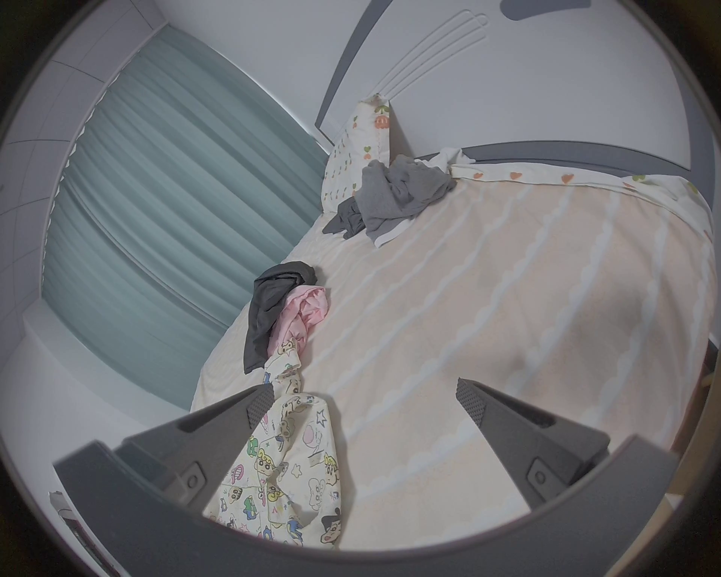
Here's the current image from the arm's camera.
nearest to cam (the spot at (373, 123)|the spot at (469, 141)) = The spot at (469, 141).
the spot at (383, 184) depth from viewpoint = 41.2cm.
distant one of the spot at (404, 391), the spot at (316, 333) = The spot at (316, 333).
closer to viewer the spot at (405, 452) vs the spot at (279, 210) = The spot at (405, 452).
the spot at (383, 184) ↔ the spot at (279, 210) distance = 123.3cm.
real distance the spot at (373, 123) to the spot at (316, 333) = 63.0cm.
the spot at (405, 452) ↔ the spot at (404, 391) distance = 6.7cm.
